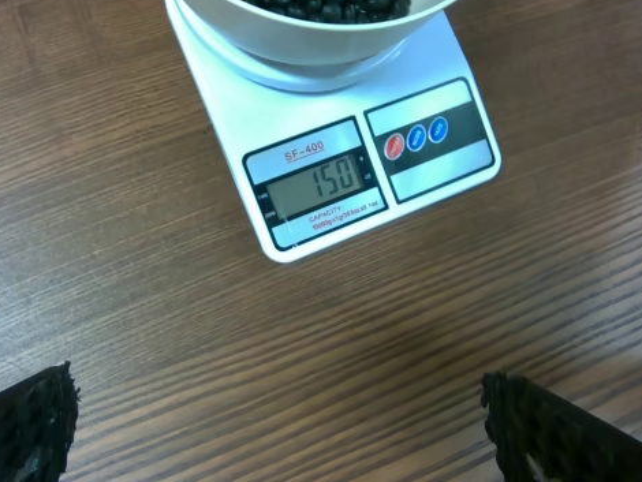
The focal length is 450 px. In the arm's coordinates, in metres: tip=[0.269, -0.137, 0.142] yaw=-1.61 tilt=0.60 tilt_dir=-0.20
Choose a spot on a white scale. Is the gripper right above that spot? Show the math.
White scale: at (347, 156)
Spot straight below the gripper: (259, 334)
Error right in the picture: about 0.045 m
Error up in the picture: about 0.098 m
Picture right, in the arm's axes = (cos(yaw), sin(yaw)) = (cos(-1.61), sin(-1.61)) = (-0.039, -0.999)
Picture up, in the arm's axes = (-sin(yaw), cos(yaw)) = (0.999, -0.039)
Move = error right * picture right + error up * picture up = 0.045 * (-0.039, -0.999) + 0.098 * (0.999, -0.039) = (0.096, -0.049) m
Target = tip + move = (0.269, -0.137) + (0.096, -0.049) = (0.365, -0.186) m
Length of the move = sqrt(0.096^2 + (-0.049)^2) = 0.108 m
Lined up (within 0.02 m)? 0.108 >= 0.02, so no
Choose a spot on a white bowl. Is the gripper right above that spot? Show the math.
White bowl: at (288, 40)
Spot straight below the gripper: (259, 334)
Error right in the picture: about 0.005 m
Error up in the picture: about 0.120 m
Picture right, in the arm's axes = (cos(yaw), sin(yaw)) = (cos(-1.61), sin(-1.61)) = (-0.039, -0.999)
Picture up, in the arm's axes = (-sin(yaw), cos(yaw)) = (0.999, -0.039)
Move = error right * picture right + error up * picture up = 0.005 * (-0.039, -0.999) + 0.120 * (0.999, -0.039) = (0.120, -0.010) m
Target = tip + move = (0.269, -0.137) + (0.120, -0.010) = (0.389, -0.147) m
Length of the move = sqrt(0.120^2 + (-0.010)^2) = 0.120 m
Lined up (within 0.02 m)? 0.120 >= 0.02, so no
